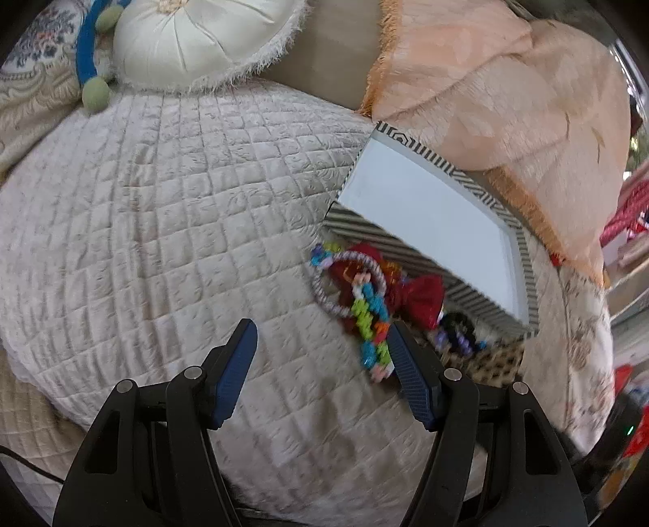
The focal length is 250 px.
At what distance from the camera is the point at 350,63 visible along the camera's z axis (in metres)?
0.36

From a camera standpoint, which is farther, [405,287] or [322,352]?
[405,287]

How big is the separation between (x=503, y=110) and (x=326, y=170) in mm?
364

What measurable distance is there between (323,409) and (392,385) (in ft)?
0.21

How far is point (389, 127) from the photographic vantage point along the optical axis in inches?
13.30

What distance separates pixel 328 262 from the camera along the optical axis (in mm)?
212

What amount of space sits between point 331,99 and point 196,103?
0.27 metres

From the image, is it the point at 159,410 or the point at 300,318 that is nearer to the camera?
the point at 159,410

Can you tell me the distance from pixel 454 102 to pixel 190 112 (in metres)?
0.44

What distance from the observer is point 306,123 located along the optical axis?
334mm

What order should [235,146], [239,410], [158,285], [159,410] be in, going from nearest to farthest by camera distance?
[159,410] < [239,410] < [158,285] < [235,146]

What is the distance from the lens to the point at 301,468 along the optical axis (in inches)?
5.64

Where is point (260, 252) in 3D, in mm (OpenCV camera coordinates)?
(-53, -12, 214)

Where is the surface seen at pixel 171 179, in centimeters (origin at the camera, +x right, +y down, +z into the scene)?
(-15.9, -9.2, 22.0)

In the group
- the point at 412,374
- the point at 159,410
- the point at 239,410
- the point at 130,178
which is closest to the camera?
the point at 159,410

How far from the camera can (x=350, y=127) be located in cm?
36.1

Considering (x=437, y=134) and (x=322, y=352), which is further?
(x=437, y=134)

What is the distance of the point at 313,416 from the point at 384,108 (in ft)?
1.53

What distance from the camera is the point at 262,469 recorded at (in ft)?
0.45

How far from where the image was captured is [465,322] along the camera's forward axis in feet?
0.79

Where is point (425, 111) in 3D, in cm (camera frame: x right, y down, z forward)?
(19.3, -28.6, 36.9)

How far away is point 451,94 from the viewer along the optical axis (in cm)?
32.6

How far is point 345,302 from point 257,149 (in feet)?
0.70
